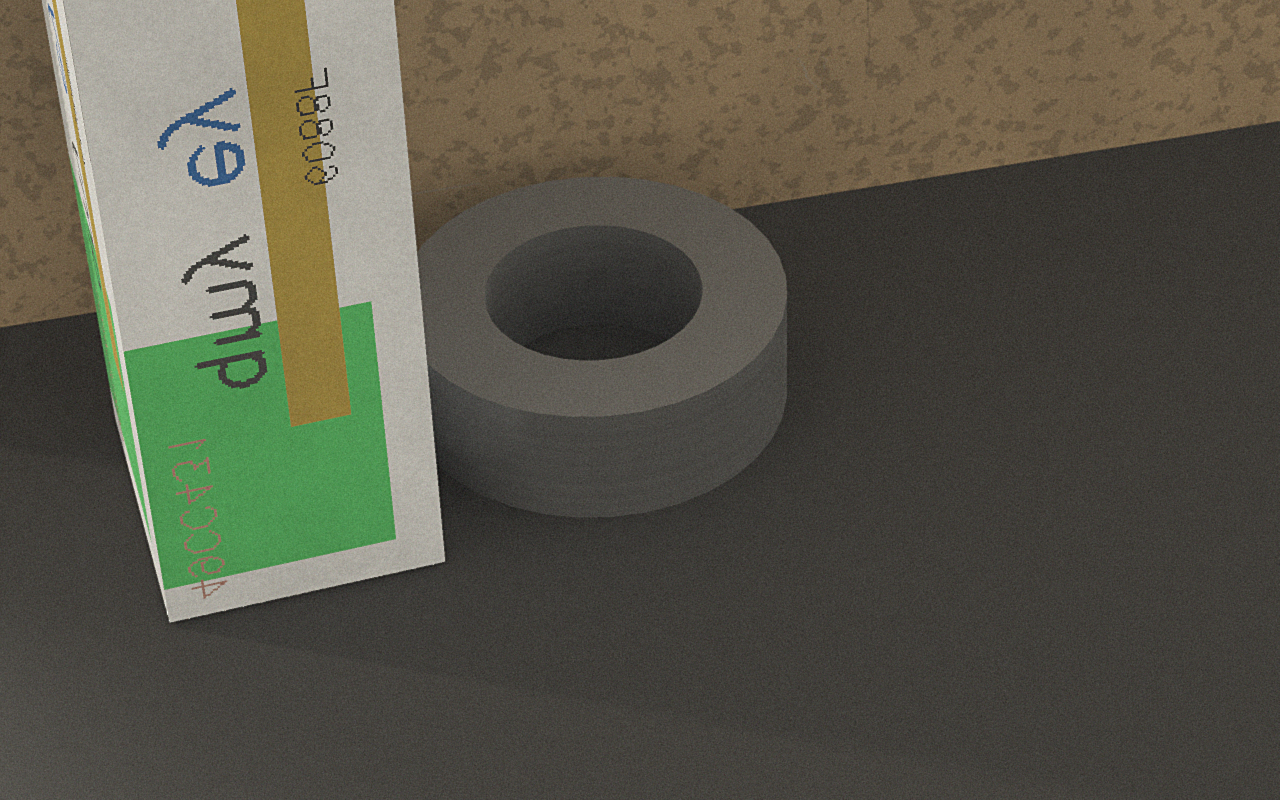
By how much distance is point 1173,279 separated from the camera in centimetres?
49.2

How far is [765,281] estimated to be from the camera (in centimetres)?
46.3

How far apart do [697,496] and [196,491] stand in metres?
0.075

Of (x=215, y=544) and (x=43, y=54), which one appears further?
(x=43, y=54)

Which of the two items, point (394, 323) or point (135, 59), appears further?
point (394, 323)

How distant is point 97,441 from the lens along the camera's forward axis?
46.9 cm

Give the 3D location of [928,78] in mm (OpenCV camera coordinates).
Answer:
(46, -51, 501)

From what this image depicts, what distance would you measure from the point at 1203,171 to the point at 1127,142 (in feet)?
0.045

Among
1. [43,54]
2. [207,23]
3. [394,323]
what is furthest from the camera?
[43,54]

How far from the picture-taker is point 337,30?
38.6 cm

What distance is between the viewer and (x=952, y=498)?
454 mm

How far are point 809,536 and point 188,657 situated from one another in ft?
0.291

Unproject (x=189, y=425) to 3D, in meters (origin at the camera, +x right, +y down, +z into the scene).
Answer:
(-0.059, 0.003, 0.417)

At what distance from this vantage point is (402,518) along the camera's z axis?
0.438 meters

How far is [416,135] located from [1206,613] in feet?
0.465

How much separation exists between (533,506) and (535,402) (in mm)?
18

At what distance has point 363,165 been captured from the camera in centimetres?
39.9

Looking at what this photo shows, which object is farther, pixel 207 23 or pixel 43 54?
pixel 43 54

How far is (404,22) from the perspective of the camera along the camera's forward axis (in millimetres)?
472

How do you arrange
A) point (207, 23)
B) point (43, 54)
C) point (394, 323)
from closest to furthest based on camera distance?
1. point (207, 23)
2. point (394, 323)
3. point (43, 54)

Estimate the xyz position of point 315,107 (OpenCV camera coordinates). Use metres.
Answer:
(-0.040, -0.036, 0.392)

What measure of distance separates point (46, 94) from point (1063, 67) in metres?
0.161

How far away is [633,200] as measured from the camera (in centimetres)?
47.9
